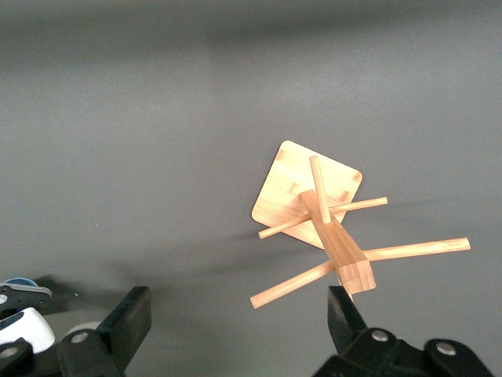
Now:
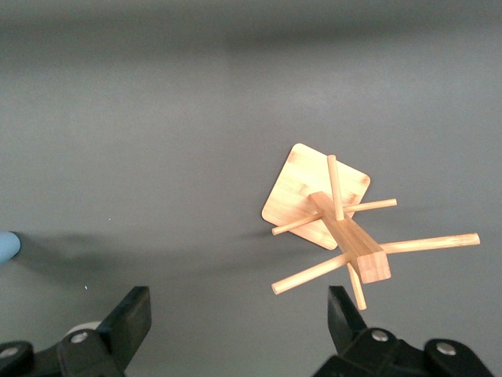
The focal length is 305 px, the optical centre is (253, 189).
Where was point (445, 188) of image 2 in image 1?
[440, 181]
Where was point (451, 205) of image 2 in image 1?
[447, 199]
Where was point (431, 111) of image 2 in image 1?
[424, 103]
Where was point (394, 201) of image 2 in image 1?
[384, 200]
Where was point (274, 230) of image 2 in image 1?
[261, 234]
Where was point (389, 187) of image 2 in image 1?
[382, 183]
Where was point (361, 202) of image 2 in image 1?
[352, 200]
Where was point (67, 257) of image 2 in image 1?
[56, 264]
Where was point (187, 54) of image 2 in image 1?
[168, 52]
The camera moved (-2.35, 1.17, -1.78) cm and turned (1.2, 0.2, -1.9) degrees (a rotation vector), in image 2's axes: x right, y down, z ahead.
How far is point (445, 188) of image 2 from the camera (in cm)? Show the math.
Match in image 1: (440, 181)
Lens distortion: small
Without the rotation = (440, 181) rotated by (-1.2, -0.2, 1.9) degrees = (439, 194)
Parallax in x = 439 - 445 = -6 px, too small to triangulate
Depth by eye ≈ 57.9 cm
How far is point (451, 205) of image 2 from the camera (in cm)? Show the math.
Match in image 1: (447, 199)
Lens distortion: small
Without the rotation = (447, 199) rotated by (-1.2, -0.2, 1.9) degrees = (445, 212)
Parallax in y = 212 - 205 = 7 px, too small to triangulate
Depth by eye ≈ 58.3 cm
